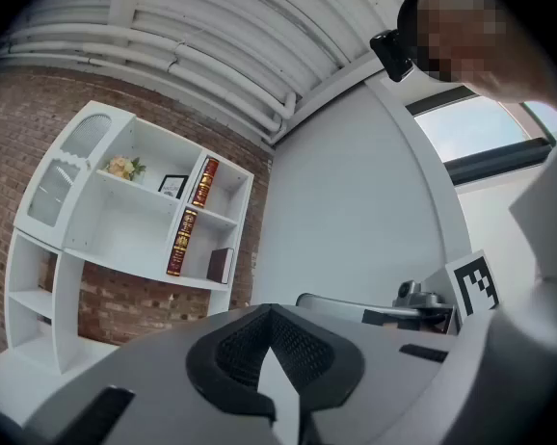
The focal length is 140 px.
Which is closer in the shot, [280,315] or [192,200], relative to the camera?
[280,315]

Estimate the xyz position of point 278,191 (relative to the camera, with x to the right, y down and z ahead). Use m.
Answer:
(0.005, -0.256, 1.173)

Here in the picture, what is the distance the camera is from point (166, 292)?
61.5 cm

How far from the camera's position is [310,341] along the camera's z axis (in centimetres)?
6.0

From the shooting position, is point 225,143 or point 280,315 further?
point 225,143

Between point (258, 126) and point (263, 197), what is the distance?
0.656 metres

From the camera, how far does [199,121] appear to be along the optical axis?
3.224ft

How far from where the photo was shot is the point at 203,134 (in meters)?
0.988

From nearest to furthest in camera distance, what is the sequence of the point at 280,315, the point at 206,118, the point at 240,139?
the point at 280,315 < the point at 206,118 < the point at 240,139

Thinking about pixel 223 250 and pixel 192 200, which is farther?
pixel 223 250

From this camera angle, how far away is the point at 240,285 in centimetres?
93.1

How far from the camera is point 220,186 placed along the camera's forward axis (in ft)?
2.966

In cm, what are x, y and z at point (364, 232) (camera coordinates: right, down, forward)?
(37.9, 4.1, 59.3)

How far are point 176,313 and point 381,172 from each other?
130.3 cm

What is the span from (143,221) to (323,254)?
940 mm

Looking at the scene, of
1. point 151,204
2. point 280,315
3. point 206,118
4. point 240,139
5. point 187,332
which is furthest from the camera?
point 240,139

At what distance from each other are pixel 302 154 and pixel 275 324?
121.0cm

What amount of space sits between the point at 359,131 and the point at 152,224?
1295 millimetres

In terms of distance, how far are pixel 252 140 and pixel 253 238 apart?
98.5cm

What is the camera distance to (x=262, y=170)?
1321 millimetres

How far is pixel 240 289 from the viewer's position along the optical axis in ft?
3.032

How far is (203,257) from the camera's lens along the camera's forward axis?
76.0 centimetres

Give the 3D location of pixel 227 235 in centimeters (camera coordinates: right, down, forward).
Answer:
(-26.9, 6.8, 74.2)
